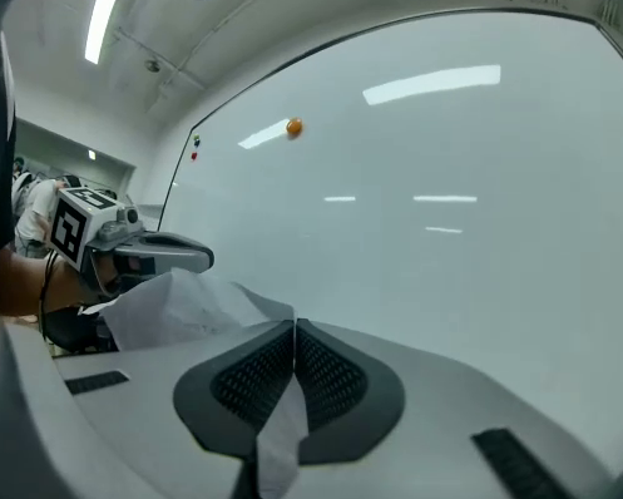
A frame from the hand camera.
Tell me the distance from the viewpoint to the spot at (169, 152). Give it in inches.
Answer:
73.0 in
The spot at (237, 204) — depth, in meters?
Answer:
0.309 m
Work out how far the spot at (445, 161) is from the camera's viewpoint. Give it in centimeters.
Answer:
14.6 cm
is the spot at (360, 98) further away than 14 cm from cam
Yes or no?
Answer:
yes
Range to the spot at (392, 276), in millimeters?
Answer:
164 mm
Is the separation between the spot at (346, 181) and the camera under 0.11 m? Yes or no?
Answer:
no
